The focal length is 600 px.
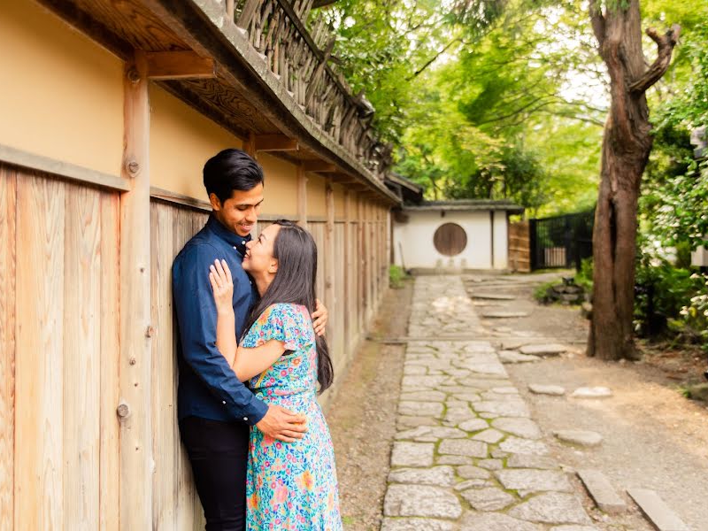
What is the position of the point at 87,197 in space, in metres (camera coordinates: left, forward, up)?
(0.94, 2.10, 0.24)

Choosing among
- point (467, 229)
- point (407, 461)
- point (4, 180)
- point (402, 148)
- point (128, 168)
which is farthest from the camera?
point (467, 229)

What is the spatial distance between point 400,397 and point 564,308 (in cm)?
893

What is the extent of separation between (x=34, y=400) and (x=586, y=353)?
9728 mm

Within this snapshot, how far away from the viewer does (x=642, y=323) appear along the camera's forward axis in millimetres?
10840

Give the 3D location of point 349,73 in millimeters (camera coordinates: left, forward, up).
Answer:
(79, 9672, 3093)

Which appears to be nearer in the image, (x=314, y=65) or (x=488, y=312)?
(x=314, y=65)

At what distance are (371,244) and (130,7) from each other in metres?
12.1

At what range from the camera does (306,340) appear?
103 inches

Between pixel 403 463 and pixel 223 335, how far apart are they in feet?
11.5

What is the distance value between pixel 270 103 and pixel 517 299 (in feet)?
48.9

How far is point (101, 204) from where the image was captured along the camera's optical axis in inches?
86.4

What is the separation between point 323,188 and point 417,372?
341 cm

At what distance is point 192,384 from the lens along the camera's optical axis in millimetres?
2678

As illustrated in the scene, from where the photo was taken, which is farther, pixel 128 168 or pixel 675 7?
pixel 675 7

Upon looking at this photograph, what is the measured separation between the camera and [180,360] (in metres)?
2.84

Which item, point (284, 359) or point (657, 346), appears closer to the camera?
point (284, 359)

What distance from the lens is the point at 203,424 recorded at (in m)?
2.64

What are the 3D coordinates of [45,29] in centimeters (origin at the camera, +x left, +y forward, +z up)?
(93, 180, 71)

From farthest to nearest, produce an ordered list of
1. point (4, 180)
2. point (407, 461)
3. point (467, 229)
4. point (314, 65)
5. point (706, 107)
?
1. point (467, 229)
2. point (706, 107)
3. point (407, 461)
4. point (314, 65)
5. point (4, 180)

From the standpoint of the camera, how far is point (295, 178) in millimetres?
5816

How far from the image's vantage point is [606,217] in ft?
32.0

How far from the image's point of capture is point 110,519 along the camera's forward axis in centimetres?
225
